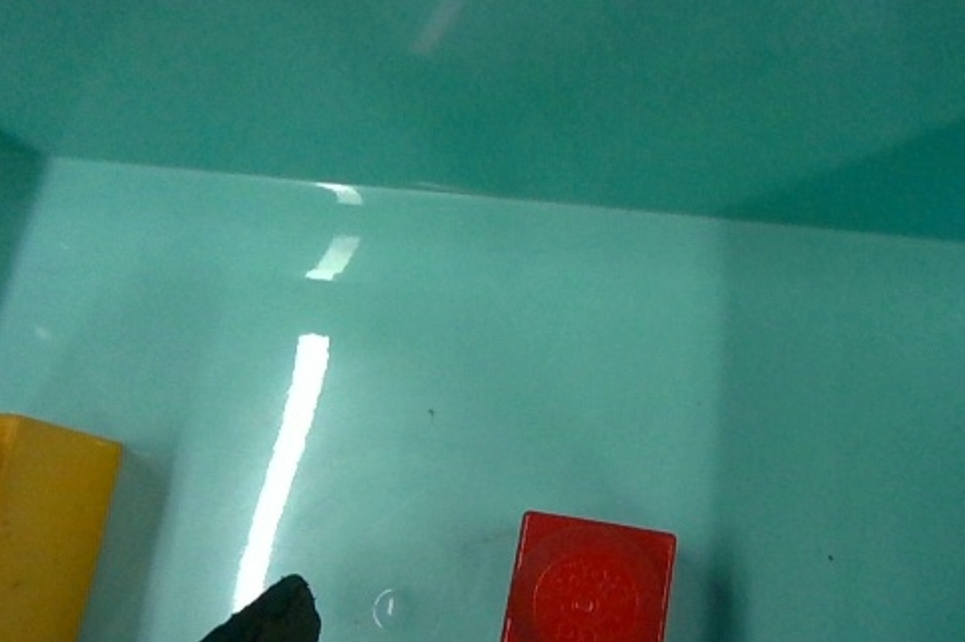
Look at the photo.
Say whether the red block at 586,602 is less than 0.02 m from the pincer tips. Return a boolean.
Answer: false
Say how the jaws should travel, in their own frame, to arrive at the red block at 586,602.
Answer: 0.008 m to the left, 0.034 m down and 0.023 m forward
